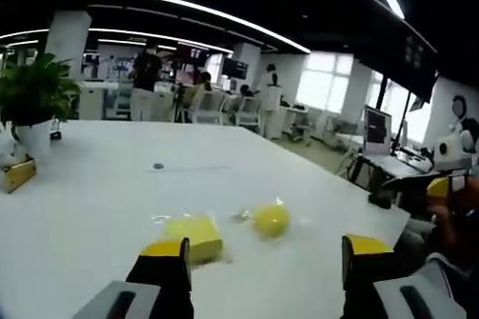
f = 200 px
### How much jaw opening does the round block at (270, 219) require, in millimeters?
82 millimeters

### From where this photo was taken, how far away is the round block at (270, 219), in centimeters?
40.4 centimeters

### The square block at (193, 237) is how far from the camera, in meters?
0.290 meters

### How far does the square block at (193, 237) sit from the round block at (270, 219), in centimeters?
17.1 centimeters

